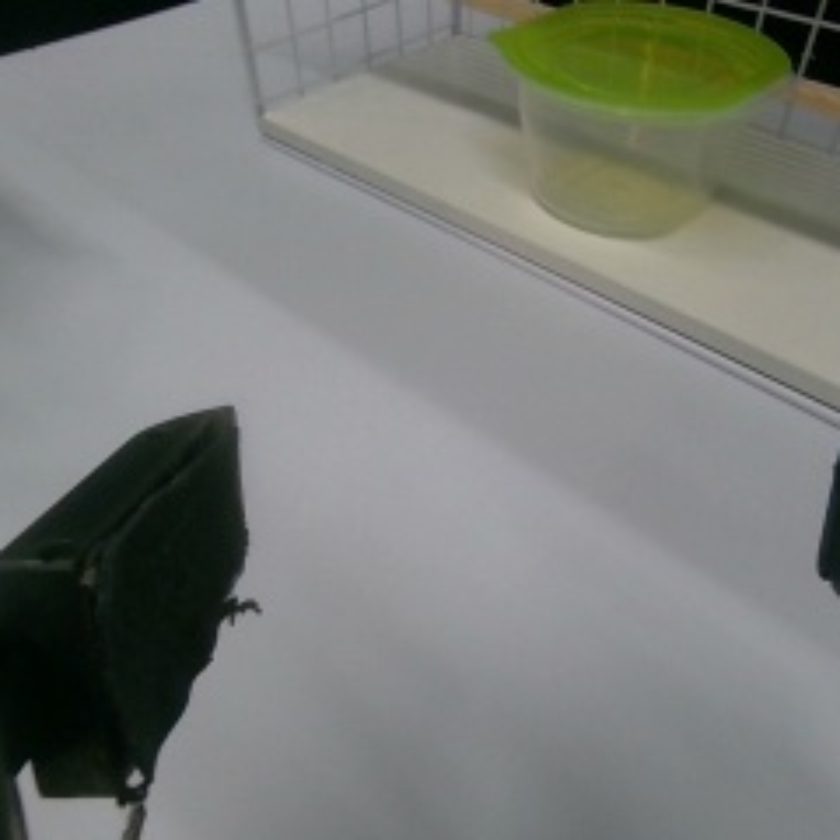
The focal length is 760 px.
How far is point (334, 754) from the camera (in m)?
0.181
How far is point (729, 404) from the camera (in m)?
0.265
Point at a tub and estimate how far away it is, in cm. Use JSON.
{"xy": [635, 113], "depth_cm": 25.5}
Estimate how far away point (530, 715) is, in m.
0.188
